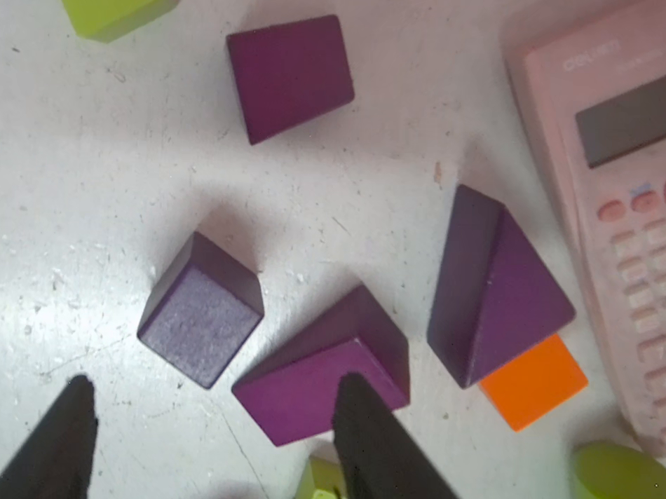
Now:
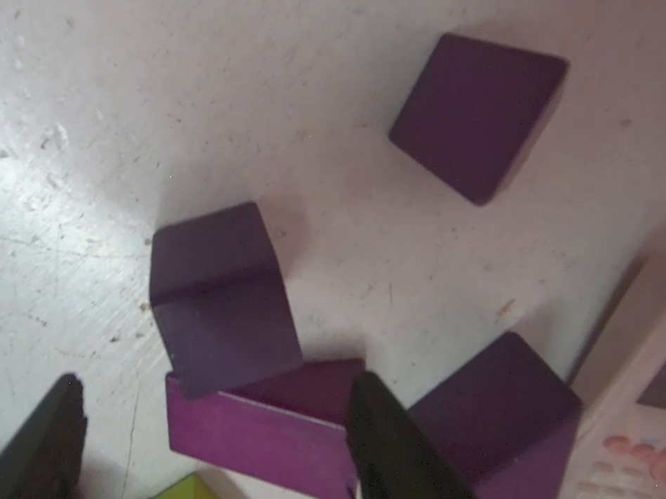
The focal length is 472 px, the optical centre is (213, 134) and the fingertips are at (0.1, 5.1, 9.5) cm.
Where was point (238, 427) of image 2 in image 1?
[294, 394]
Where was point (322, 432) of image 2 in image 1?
[343, 354]
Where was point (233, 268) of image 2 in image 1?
[171, 283]
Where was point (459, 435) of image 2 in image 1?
[462, 293]
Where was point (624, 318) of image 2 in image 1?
[527, 113]
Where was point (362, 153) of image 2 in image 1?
[239, 150]
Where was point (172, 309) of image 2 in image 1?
[151, 333]
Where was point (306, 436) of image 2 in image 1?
[335, 366]
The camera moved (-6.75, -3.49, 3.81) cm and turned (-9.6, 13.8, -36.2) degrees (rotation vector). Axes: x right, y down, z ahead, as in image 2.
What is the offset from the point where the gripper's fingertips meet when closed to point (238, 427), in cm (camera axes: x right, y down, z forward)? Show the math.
Same point in image 1: (294, 394)
Lens distortion: small
Without the rotation = (294, 394) rotated by (9.6, -13.8, 36.2) degrees = (47, 272)
Parallax in x = 47 - 238 = -191 px
Pixels from centre = 47 - 213 = -166 px
Depth = (focal length * move right - pixels from centre * move ahead) / parallax = (472 * (-6.75) - (-166) * 3.81) / (-191) = (-3186 - (-632.46)) / (-191) = -2553.54 / (-191) = 13.4 cm
Right of the camera ≈ 0.7 cm
Down from the camera ≈ 7.8 cm
Offset = (right, down, depth) - fingertips = (0.7, 7.8, 13.4) - (0.1, 5.1, 9.5) = (0.6, 2.7, 3.9) cm
Between the fingers? no
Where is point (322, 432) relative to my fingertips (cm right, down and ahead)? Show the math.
Same point in image 1: (343, 354)
Lens distortion: small
Without the rotation = (343, 354) rotated by (9.6, -13.8, 36.2) degrees = (109, 265)
Parallax in x = 109 - 322 = -213 px
Pixels from centre = 109 - 213 = -104 px
Depth = (focal length * move right - pixels from centre * move ahead) / parallax = (472 * (-6.75) - (-104) * 3.81) / (-213) = (-3186 - (-396.24)) / (-213) = -2789.76 / (-213) = 13.1 cm
Right of the camera ≈ 3.1 cm
Down from the camera ≈ 7.7 cm
Offset = (right, down, depth) - fingertips = (3.1, 7.7, 13.1) - (0.1, 5.1, 9.5) = (3.0, 2.6, 3.6) cm
Between the fingers? no
